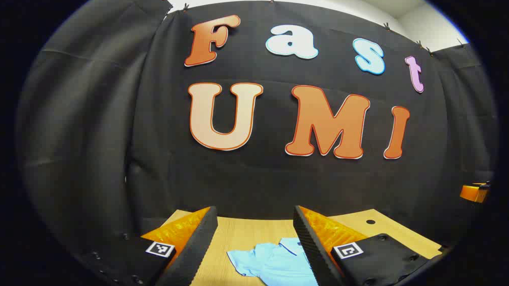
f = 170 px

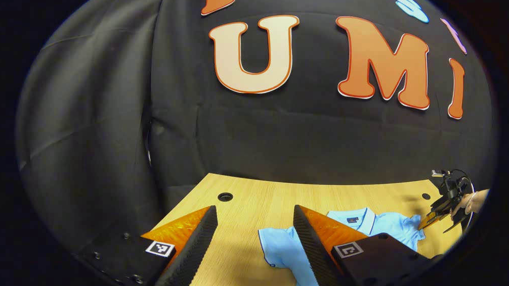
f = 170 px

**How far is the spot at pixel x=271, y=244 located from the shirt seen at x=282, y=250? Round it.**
3 cm

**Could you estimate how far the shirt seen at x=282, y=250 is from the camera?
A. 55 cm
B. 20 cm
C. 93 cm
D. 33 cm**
D. 33 cm

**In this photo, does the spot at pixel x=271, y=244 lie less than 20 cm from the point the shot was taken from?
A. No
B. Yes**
A. No

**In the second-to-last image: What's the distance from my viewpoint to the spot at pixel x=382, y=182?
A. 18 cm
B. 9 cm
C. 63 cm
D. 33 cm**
C. 63 cm

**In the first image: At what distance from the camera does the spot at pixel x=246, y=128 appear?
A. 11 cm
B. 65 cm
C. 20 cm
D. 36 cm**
B. 65 cm

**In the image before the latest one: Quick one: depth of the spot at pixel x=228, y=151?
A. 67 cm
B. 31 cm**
A. 67 cm

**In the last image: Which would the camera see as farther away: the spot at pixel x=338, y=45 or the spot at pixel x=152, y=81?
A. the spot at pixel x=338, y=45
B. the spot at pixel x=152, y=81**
B. the spot at pixel x=152, y=81

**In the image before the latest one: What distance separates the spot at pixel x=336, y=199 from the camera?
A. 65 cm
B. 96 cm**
A. 65 cm

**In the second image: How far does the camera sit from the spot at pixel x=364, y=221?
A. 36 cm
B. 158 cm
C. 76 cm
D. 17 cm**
A. 36 cm

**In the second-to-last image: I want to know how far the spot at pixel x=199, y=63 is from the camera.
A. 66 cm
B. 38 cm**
A. 66 cm

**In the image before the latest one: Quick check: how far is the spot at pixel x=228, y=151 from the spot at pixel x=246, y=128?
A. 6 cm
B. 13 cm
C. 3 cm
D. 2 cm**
B. 13 cm

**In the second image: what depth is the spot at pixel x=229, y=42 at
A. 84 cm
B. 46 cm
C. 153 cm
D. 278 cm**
B. 46 cm

